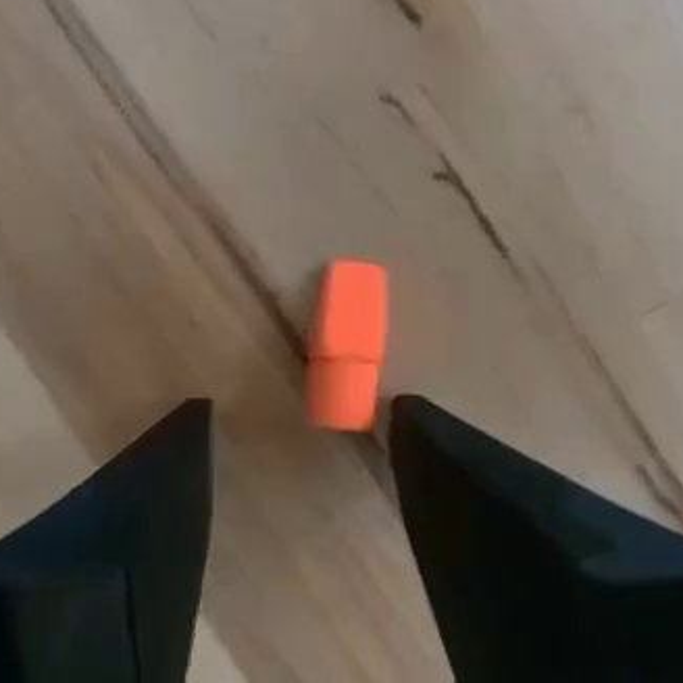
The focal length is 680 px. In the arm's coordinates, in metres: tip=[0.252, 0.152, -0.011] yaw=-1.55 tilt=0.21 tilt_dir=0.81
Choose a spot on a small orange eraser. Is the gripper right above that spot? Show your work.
Small orange eraser: at (346, 342)
Where the gripper would land: (312, 425)
Error right in the image ~ 0.005 m
Error up in the image ~ 0.015 m
Image right, in the arm's axes = (cos(yaw), sin(yaw)) = (cos(-1.55), sin(-1.55)) = (0.021, -1.000)
Image up, in the arm's axes = (-sin(yaw), cos(yaw)) = (1.000, 0.021)
Move = error right * image right + error up * image up = 0.005 * (0.021, -1.000) + 0.015 * (1.000, 0.021) = (0.015, -0.005) m
Goal = tip + move = (0.252, 0.152) + (0.015, -0.005) = (0.267, 0.147) m
Distance to move = sqrt(0.015**2 + (-0.005)**2) = 0.016 m
Lined up (within 0.02 m)? 0.016 < 0.02, so yes
